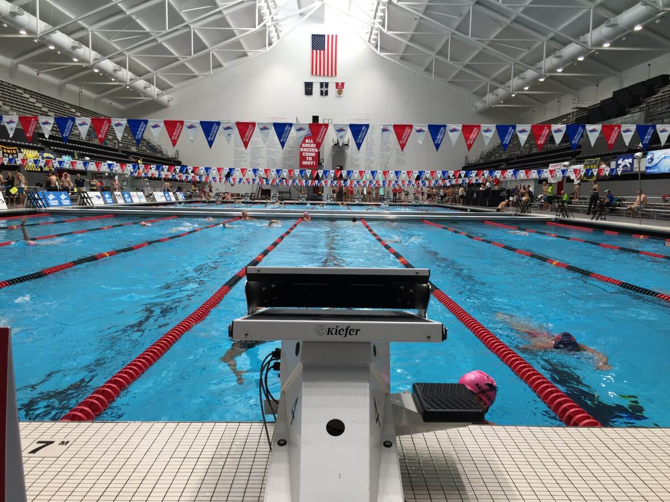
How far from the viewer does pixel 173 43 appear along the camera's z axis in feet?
71.2

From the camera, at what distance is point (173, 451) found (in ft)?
4.51

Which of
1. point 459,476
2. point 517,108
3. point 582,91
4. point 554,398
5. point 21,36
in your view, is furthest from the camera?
point 517,108

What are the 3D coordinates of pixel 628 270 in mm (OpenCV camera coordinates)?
(4076, 267, 6242)

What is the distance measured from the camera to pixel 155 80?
25.7m

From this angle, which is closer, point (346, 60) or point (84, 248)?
point (84, 248)

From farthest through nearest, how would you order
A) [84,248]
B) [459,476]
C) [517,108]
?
1. [517,108]
2. [84,248]
3. [459,476]

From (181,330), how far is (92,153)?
21080 millimetres

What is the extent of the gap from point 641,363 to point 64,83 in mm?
25710

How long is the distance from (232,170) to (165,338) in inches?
967

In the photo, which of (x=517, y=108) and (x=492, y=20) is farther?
(x=517, y=108)

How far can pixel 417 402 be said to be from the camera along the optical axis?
3.97ft

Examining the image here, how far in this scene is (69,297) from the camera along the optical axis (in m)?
4.30

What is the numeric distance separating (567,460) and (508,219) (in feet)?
42.0

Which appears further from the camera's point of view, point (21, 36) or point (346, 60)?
point (346, 60)

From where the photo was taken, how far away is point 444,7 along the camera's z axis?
18812 mm

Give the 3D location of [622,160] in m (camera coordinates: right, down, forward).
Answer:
(8.73, -2.75, 13.62)

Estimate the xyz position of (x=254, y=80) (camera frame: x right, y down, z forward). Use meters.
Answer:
(-5.00, -10.55, 27.84)

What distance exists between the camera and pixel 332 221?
41.2 feet

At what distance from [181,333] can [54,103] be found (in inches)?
857

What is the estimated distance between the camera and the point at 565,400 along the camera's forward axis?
220 centimetres

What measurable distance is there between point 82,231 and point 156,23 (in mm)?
13692

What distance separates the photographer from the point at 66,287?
4672mm
